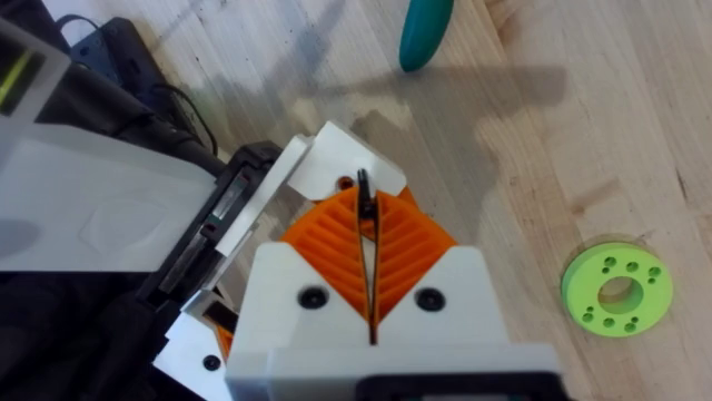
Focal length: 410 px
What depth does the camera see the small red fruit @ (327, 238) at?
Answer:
Not in this picture.
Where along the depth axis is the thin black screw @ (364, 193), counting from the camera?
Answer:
Approximately 18.7 centimeters.
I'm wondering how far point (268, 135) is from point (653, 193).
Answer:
Approximately 35.2 centimeters.
